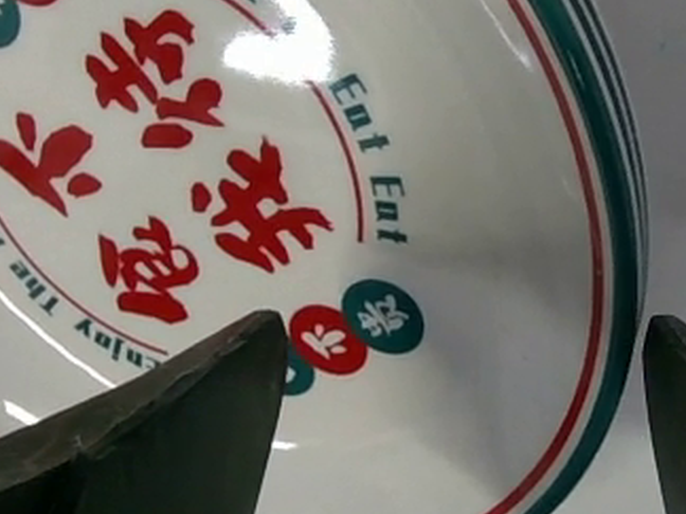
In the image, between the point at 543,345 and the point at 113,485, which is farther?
the point at 543,345

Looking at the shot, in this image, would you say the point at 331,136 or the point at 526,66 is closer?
the point at 526,66

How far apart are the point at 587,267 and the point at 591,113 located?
2.9cm

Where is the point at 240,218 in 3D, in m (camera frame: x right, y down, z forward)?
(-0.020, -0.008, 0.175)

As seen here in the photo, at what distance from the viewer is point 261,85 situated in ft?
0.508

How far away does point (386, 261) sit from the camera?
164 millimetres

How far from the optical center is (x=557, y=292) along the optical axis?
14.5 cm

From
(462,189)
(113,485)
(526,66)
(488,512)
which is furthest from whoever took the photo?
(488,512)

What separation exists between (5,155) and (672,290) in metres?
0.144

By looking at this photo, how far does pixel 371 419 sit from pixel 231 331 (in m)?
0.061

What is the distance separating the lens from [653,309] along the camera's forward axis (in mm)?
162

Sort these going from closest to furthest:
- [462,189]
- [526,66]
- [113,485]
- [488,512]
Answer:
[113,485] < [526,66] < [462,189] < [488,512]

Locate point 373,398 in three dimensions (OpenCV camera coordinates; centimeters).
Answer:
(0.7, 3.1, 18.5)

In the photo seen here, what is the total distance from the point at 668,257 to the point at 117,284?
122mm

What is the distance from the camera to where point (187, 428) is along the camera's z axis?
4.32 inches

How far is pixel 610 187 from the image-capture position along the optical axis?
126mm

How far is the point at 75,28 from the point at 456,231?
0.082m

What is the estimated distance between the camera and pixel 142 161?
17.8 centimetres

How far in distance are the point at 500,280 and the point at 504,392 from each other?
0.025 metres

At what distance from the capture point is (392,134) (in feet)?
0.484

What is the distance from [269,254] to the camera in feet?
0.579

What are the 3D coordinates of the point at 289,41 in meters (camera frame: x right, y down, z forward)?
(-0.009, -0.038, 0.147)

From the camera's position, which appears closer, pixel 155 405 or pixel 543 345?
pixel 155 405
